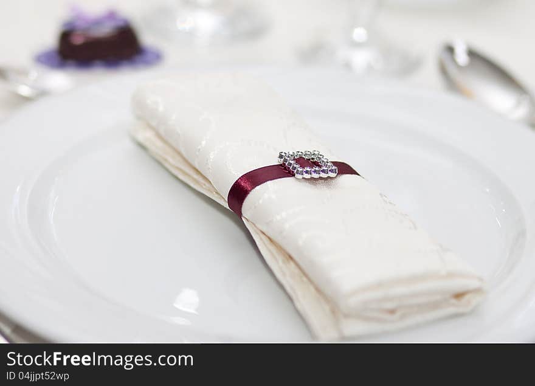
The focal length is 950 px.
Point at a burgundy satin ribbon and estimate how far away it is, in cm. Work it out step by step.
Pixel: (269, 176)
Endpoints: (229, 192), (347, 164)
Size in pixels = √((347 - 229)² + (192 - 164)²) = 121 px
Actual size ≈ 5.7 cm
Distance = focal length · actual size / size in pixels = 950 · 5.7 / 121 = 44.8 cm
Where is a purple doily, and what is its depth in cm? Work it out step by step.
Pixel: (132, 61)
Endpoints: (37, 61), (160, 59)
Size in pixels = √((160 - 37)² + (61 - 59)²) = 123 px
Actual size ≈ 8.8 cm
Distance = focal length · actual size / size in pixels = 950 · 8.8 / 123 = 68.0 cm
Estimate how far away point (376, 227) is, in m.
0.407
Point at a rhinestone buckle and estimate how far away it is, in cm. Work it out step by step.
Pixel: (307, 171)
Endpoints: (278, 158), (337, 171)
Size in pixels = √((337 - 278)² + (171 - 158)²) = 60 px
Actual size ≈ 2.8 cm
Distance = focal length · actual size / size in pixels = 950 · 2.8 / 60 = 44.3 cm
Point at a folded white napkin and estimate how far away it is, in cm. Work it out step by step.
Pixel: (303, 216)
Endpoints: (149, 82), (444, 316)
Size in pixels = √((444 - 149)² + (316 - 82)²) = 377 px
Actual size ≈ 16.6 cm
Distance = focal length · actual size / size in pixels = 950 · 16.6 / 377 = 41.8 cm
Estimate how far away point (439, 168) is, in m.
0.527
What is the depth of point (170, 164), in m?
0.512
